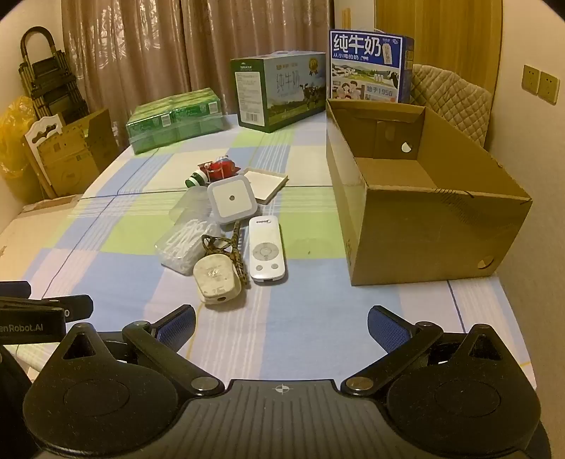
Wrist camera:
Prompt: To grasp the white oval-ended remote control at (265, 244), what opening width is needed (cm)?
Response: roughly 4.1 cm

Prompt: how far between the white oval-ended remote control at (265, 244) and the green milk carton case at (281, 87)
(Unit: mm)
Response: roughly 479 mm

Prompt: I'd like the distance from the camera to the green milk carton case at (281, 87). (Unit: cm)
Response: roughly 59.0 cm

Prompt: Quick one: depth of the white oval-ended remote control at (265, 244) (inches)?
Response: roughly 13.0 in

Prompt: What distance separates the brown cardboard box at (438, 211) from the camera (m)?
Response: roughly 0.214 m

